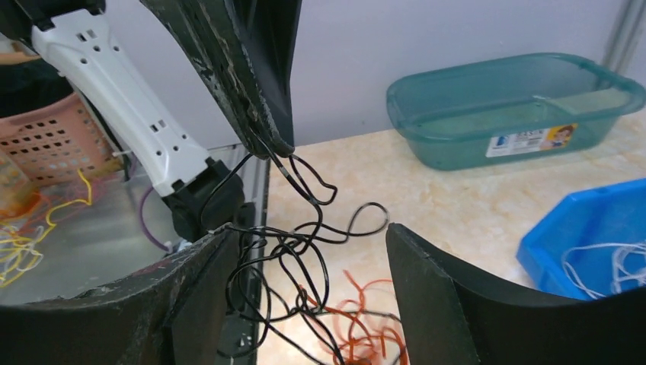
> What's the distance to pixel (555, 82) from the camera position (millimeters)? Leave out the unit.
640
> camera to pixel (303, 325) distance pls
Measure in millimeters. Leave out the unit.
382
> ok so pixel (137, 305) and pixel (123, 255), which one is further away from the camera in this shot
pixel (123, 255)
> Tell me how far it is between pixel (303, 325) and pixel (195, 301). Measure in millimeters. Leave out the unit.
315
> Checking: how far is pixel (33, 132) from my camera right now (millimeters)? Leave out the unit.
620
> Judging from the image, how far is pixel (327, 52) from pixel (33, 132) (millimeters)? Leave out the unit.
582
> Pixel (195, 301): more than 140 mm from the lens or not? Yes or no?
No
